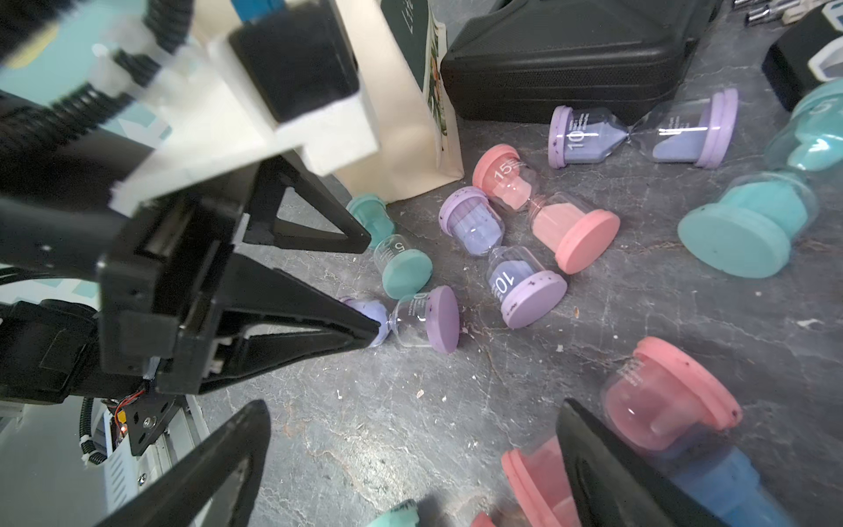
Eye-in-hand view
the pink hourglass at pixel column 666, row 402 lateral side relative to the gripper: right
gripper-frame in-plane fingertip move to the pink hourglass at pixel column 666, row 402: 11.5 cm right and 2.9 cm down
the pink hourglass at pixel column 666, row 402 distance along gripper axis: 3.1 cm
